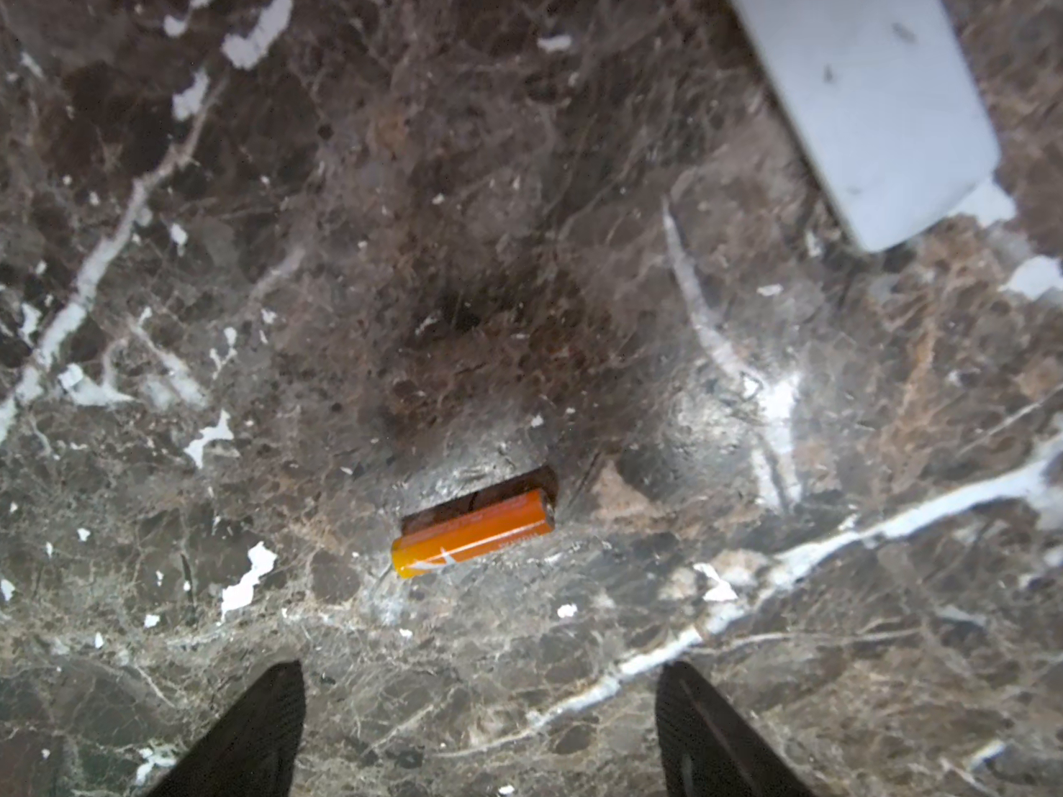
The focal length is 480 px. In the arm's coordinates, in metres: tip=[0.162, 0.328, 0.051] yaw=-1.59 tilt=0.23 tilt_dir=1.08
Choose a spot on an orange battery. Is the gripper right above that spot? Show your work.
Orange battery: at (470, 536)
Going straight down, the gripper lands at: (506, 546)
Error right in the image ≈ -0.008 m
Error up in the image ≈ 0.009 m
Image right, in the arm's axes = (cos(yaw), sin(yaw)) = (cos(-1.59), sin(-1.59)) = (-0.019, -1.000)
Image up, in the arm's axes = (-sin(yaw), cos(yaw)) = (1.000, -0.019)
Move = error right * image right + error up * image up = -0.008 * (-0.019, -1.000) + 0.009 * (1.000, -0.019) = (0.009, 0.008) m
Goal = tip + move = (0.162, 0.328) + (0.009, 0.008) = (0.171, 0.336) m
Length of the move = sqrt(0.009^2 + 0.008^2) = 0.012 m
Lined up (within 0.02 m)? 0.012 < 0.02, so yes
